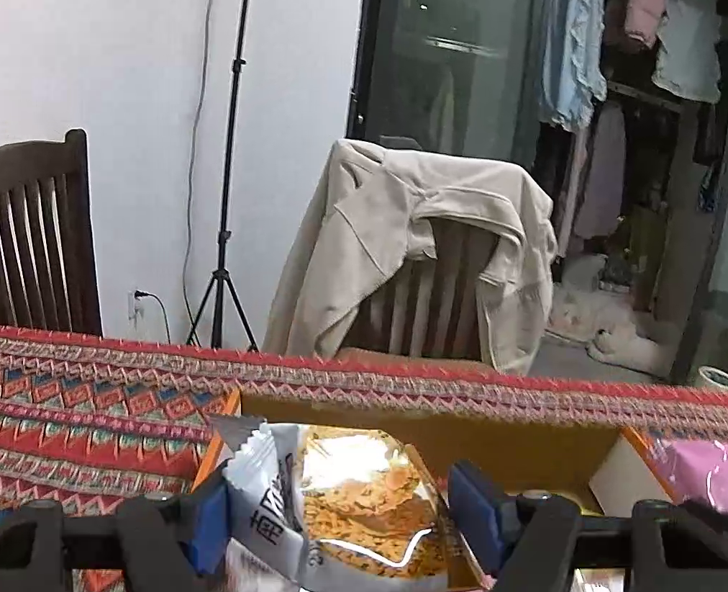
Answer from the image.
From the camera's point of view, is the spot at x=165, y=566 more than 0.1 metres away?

nope

